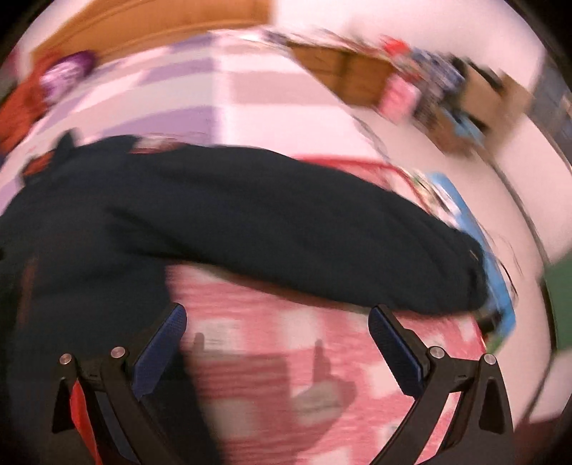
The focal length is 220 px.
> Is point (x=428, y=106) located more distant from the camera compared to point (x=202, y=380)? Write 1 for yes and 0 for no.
1
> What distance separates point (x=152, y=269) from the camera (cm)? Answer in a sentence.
I'd say 18.3 cm.
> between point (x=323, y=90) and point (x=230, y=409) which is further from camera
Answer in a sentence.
The more distant is point (x=323, y=90).
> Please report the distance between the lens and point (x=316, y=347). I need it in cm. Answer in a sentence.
It's 19.2 cm away.
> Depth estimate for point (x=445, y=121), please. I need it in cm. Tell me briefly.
122.7 cm.
